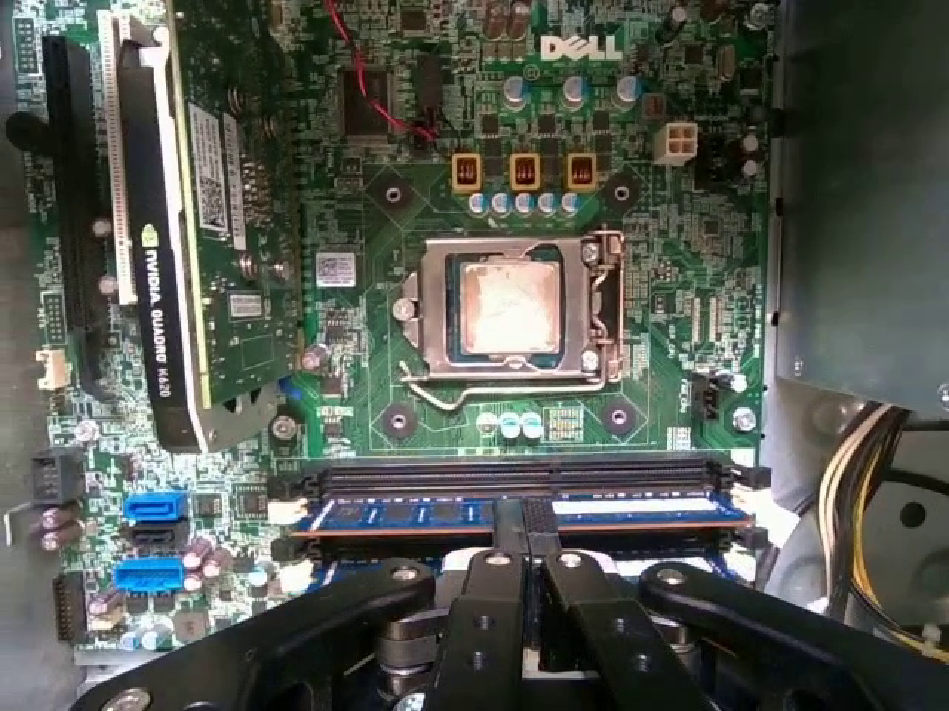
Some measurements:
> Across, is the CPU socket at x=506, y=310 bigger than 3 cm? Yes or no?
Yes
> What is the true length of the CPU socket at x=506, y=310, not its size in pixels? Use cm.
7.3 cm
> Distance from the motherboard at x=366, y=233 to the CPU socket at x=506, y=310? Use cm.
5.3 cm
